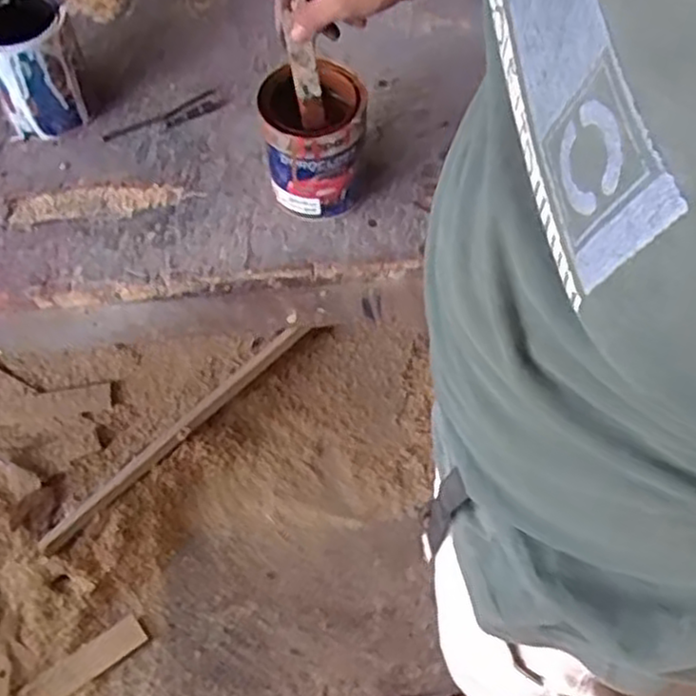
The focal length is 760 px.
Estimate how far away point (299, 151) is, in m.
0.739
